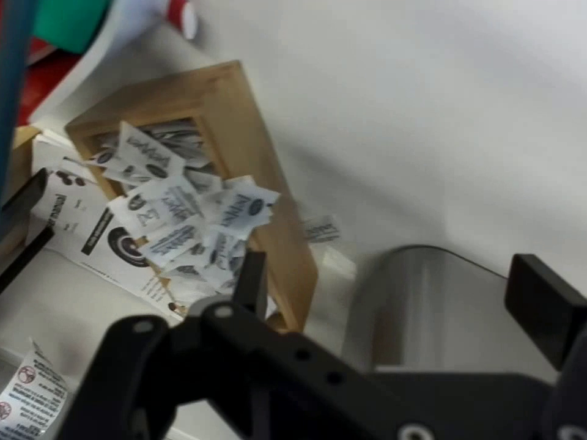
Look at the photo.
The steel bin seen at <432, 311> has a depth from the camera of 10.6 inches.
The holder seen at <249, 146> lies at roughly 10.3 inches from the camera.
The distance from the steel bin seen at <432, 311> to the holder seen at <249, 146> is 5.8 inches.
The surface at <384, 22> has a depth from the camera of 9.2 inches.
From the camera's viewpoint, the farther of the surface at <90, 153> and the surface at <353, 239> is the surface at <353, 239>.
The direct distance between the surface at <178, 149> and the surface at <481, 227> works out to 7.8 inches.
